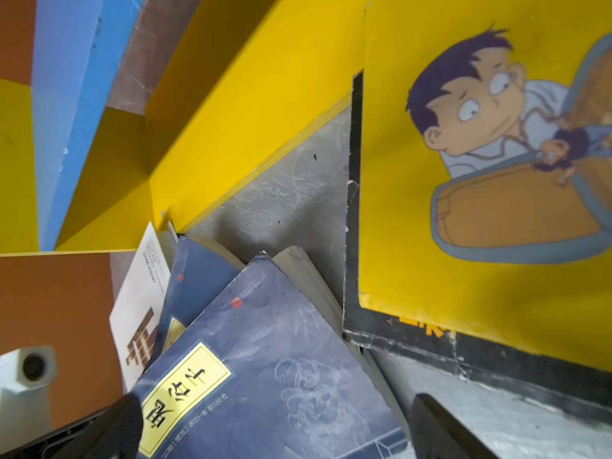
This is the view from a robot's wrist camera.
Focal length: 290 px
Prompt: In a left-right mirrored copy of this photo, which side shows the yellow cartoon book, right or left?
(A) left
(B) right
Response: A

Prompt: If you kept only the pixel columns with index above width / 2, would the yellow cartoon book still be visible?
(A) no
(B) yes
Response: B

